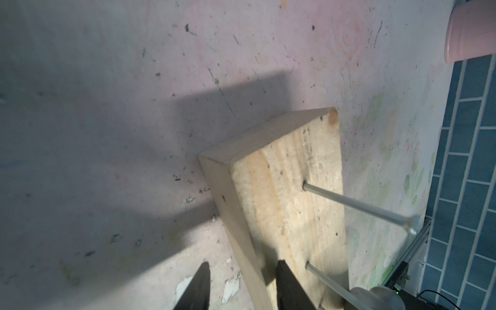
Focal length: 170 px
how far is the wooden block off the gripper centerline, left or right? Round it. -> right: 2 cm
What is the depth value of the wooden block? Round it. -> 9 cm
